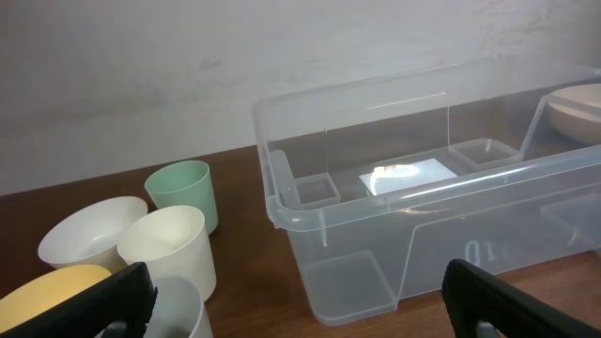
Is the container at (163, 242) left or right of the robot hand? Tell me briefly.
Answer: Looks like left.
Is the white round bowl at (80, 240) left or right of the robot hand? Tell me briefly.
Answer: Looks like left.
From this vantage point, how far off is the container at (163, 242)? Tell me briefly.
Answer: The depth is 31.5 centimeters.
